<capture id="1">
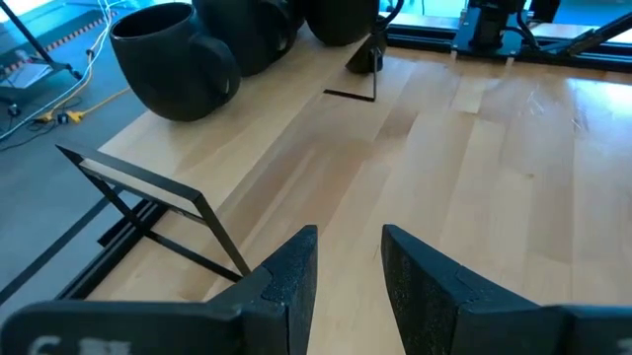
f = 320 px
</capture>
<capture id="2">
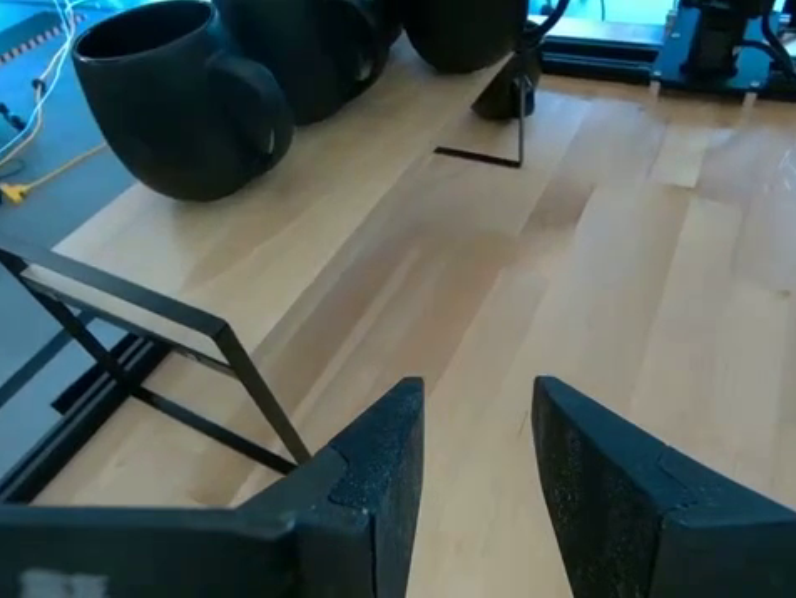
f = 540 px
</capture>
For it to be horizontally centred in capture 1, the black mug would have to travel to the right.
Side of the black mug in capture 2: left.
